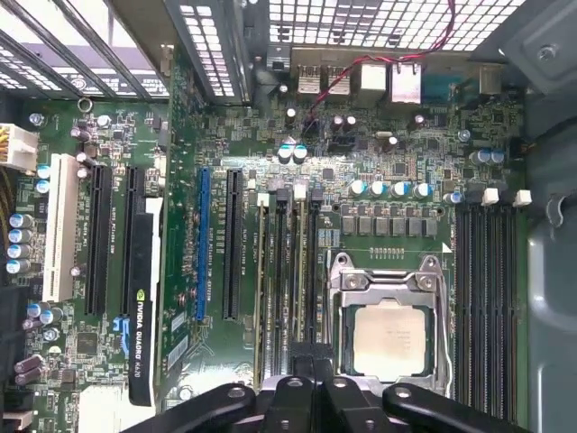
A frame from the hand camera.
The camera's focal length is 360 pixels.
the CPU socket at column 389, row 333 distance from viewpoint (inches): 8.4
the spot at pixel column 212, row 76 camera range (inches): 7.4
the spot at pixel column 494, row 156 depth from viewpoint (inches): 8.7
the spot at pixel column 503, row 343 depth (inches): 8.7
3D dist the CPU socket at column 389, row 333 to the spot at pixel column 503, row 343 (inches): 3.0
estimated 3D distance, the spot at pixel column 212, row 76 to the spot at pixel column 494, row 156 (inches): 6.9
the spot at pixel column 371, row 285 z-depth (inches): 8.5
